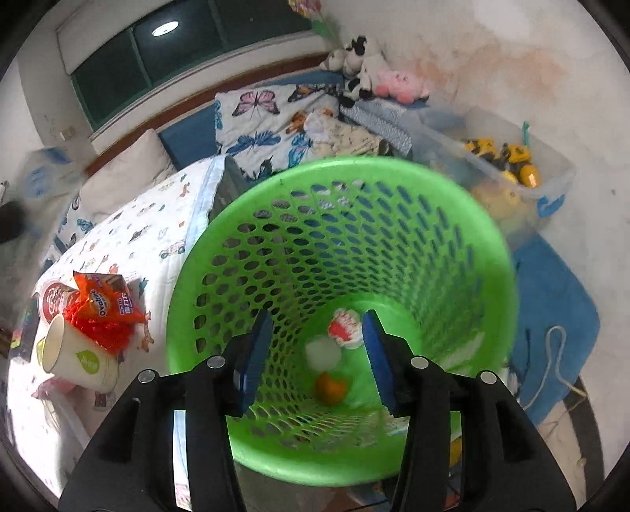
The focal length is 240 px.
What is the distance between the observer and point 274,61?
1370mm

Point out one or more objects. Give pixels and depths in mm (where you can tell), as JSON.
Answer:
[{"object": "white wad", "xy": [323, 353], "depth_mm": 350}, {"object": "red cup", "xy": [53, 301]}, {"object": "patterned bedspread", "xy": [150, 232], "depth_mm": 331}, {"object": "orange Ovaltine packet", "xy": [104, 303]}, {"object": "white paper cup", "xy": [75, 355]}, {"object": "orange peel", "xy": [331, 388], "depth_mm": 300}]

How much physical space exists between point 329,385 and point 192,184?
1.362 feet

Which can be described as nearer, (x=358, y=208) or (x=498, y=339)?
(x=498, y=339)

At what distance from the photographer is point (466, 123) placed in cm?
62.0

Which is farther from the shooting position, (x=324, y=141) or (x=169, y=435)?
(x=324, y=141)

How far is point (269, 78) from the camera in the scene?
3.678ft

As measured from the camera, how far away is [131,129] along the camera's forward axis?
1308 mm

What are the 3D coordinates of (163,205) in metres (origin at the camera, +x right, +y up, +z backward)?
(-0.287, 0.091, -0.383)

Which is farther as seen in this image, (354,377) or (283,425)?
(354,377)

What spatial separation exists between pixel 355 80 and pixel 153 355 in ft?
3.96

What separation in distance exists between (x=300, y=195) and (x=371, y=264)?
0.456ft

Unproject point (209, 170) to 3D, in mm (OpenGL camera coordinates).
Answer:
(-213, 164, -424)

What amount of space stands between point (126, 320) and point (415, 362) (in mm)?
274

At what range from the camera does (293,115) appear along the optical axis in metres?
0.95

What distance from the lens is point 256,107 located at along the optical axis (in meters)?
0.92

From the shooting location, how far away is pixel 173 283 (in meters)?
0.24

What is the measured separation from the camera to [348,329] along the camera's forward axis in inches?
13.25
